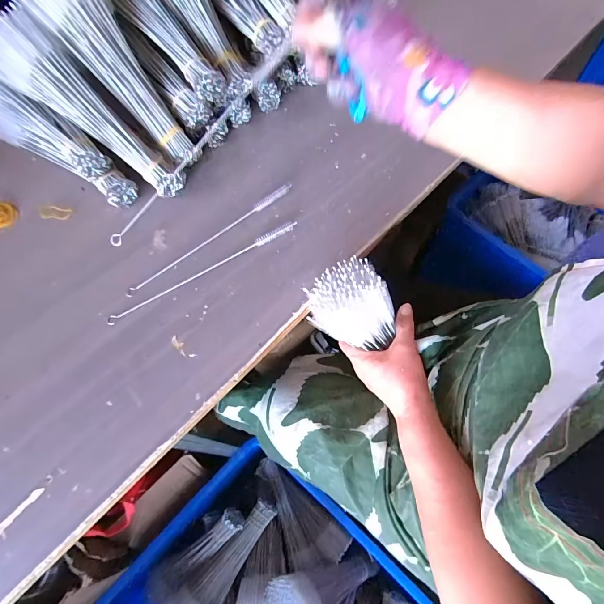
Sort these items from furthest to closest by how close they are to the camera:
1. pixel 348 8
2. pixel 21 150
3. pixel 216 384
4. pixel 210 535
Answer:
1. pixel 210 535
2. pixel 21 150
3. pixel 216 384
4. pixel 348 8

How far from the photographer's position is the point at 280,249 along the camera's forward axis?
43.3 cm

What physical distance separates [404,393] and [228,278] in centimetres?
23.0

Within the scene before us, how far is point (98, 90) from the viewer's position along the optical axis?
45.0 centimetres

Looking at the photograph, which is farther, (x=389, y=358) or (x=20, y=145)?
(x=20, y=145)

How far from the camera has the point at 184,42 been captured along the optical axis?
45.9 centimetres

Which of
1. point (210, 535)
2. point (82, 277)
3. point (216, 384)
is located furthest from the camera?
point (210, 535)

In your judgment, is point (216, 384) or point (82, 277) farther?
point (82, 277)

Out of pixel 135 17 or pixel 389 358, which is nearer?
pixel 389 358

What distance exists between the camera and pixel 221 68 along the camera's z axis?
1.564ft

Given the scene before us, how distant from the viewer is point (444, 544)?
10.33 inches

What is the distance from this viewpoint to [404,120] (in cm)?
29.9

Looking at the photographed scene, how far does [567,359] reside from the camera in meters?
0.21

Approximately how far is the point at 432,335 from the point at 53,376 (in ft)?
1.41

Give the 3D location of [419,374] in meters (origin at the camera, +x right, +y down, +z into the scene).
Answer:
(0.122, 0.075, 0.351)

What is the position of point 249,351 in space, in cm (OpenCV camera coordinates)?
(-5.2, 5.3, 37.7)

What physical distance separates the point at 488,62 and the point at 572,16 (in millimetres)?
196

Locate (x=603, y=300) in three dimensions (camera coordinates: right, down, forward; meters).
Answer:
(0.178, -0.001, 0.193)

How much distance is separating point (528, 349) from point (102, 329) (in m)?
0.41

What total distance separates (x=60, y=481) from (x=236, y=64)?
0.51 m

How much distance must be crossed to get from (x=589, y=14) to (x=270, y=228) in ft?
3.32

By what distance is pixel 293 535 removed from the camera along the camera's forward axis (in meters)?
0.71

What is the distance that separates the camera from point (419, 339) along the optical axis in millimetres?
459
